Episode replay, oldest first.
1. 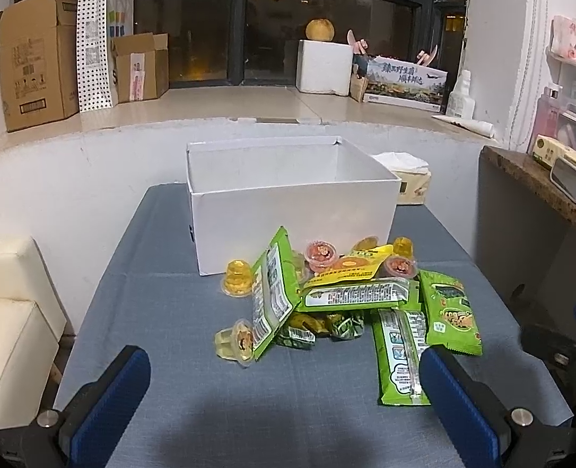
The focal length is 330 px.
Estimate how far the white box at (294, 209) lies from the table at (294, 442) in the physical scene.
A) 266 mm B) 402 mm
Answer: A
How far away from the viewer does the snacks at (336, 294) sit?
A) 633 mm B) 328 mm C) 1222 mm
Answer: B
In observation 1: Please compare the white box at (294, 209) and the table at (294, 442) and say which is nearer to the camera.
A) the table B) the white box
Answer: A
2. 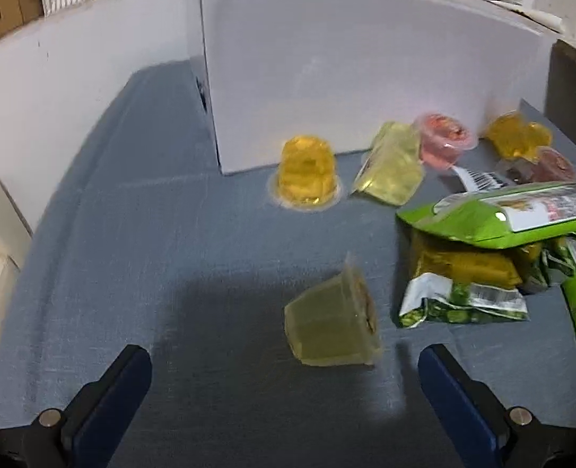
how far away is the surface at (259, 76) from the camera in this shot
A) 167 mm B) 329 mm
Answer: A
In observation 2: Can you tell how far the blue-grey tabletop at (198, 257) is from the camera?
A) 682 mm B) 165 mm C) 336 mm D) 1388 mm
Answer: B
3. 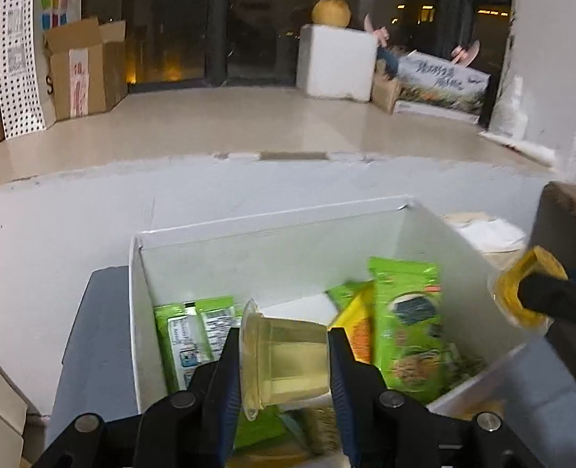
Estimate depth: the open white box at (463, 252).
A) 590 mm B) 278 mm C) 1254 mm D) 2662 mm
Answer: B
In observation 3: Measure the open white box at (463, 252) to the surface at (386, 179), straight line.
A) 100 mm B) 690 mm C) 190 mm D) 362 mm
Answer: C
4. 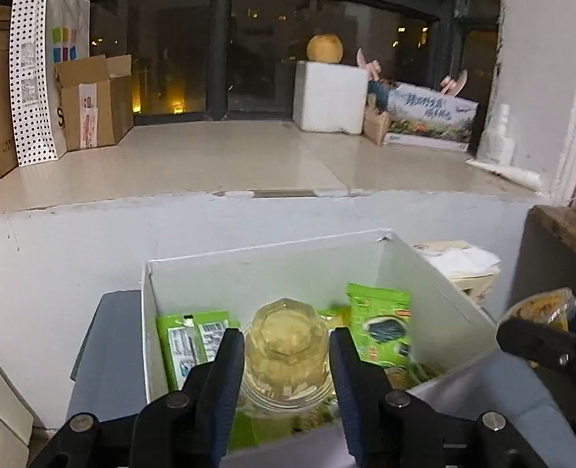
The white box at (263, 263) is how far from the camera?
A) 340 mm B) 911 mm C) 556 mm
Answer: A
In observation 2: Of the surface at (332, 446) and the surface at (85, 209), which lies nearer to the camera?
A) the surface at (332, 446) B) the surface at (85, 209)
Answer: A
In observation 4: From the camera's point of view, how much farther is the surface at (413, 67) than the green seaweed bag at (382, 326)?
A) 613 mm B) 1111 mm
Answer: A
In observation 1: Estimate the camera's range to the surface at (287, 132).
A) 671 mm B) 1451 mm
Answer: A
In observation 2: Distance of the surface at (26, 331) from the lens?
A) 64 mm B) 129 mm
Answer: B
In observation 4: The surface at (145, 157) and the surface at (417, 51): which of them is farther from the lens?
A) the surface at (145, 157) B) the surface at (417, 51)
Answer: B
